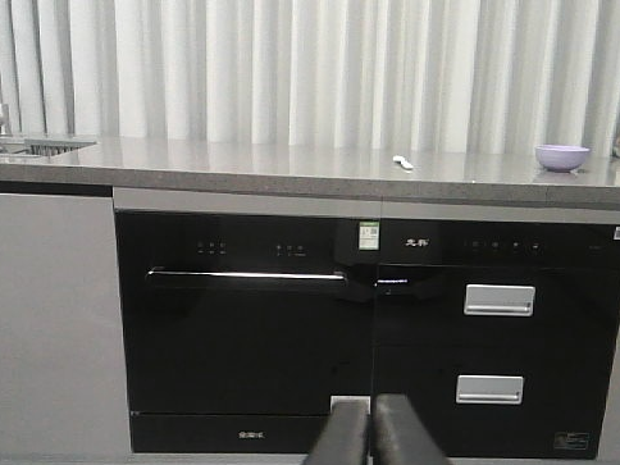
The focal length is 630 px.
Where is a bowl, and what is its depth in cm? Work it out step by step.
Pixel: (564, 156)
Opposite edges: (537, 158), (586, 158)
Apparent size = 586 − 537 = 49 px
True size ≈ 11.7 cm
Depth = focal length × true size / apparent size = 630 × 11.7 / 49 = 150.4 cm
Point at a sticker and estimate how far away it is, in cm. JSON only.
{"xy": [369, 236], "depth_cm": 144.7}
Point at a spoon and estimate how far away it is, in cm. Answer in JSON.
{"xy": [404, 162], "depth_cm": 163.6}
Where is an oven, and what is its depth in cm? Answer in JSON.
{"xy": [246, 334], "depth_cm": 150.5}
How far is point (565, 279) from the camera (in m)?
1.502
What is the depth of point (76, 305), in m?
1.462
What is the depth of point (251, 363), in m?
1.529
